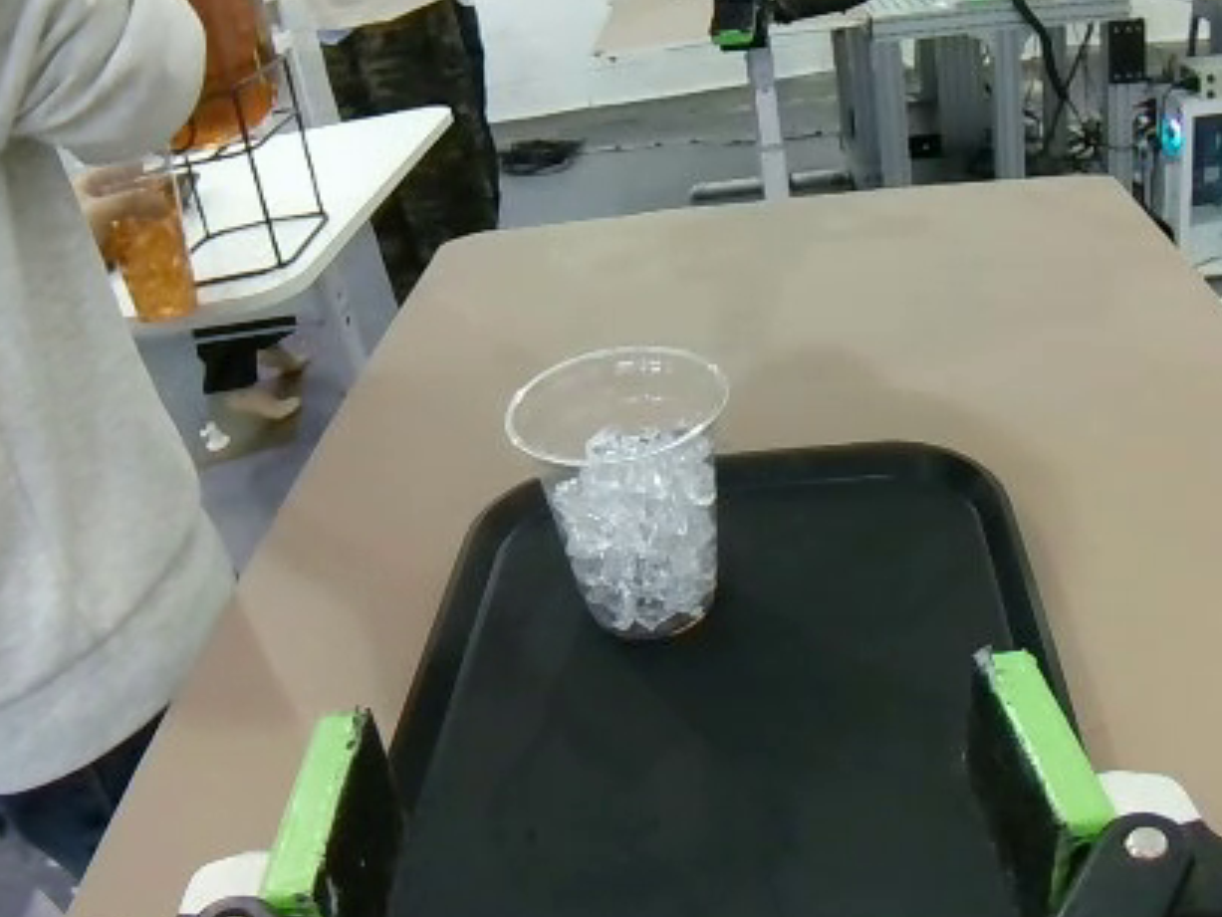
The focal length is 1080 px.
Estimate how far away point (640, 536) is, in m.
0.44
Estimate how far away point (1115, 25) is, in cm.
216.9
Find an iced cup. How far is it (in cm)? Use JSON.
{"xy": [616, 422], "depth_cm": 47.2}
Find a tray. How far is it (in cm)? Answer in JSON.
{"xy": [703, 840], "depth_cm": 36.9}
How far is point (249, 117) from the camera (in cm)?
89.9
